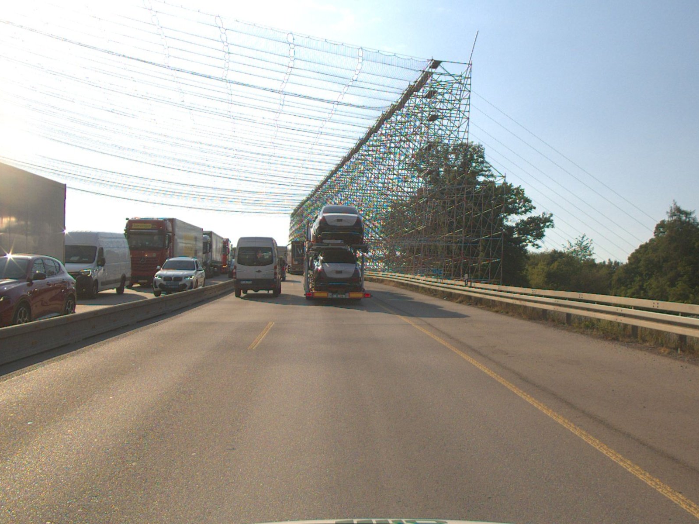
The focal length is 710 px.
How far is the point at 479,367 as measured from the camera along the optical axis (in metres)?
10.5

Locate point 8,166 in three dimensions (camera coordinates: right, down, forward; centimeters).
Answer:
(-937, -251, 1946)

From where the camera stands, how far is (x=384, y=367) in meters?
10.6

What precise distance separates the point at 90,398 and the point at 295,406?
7.71ft

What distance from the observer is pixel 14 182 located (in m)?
19.9

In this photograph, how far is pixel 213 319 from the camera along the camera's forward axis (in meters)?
19.2

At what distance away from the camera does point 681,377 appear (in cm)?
981

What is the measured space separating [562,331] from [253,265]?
1687 centimetres

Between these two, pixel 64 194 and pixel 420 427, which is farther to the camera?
pixel 64 194

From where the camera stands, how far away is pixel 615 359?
11.7m

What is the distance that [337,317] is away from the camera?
20.4 metres

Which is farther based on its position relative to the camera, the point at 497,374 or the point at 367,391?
the point at 497,374

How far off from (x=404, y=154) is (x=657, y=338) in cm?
4632

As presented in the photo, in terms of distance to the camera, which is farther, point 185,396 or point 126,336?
point 126,336

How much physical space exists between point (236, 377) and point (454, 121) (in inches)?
1934

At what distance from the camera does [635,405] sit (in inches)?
308

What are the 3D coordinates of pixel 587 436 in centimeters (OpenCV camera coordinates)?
(214, 150, 635)

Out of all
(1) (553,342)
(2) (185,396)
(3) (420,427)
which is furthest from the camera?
(1) (553,342)

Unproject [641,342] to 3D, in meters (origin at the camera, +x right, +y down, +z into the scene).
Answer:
(5.80, 1.53, 13.97)

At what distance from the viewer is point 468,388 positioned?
883 cm

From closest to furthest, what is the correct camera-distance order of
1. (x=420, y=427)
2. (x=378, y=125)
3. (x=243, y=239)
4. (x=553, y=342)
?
(x=420, y=427), (x=553, y=342), (x=243, y=239), (x=378, y=125)

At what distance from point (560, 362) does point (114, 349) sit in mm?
7535

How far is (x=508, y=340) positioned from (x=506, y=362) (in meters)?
3.21
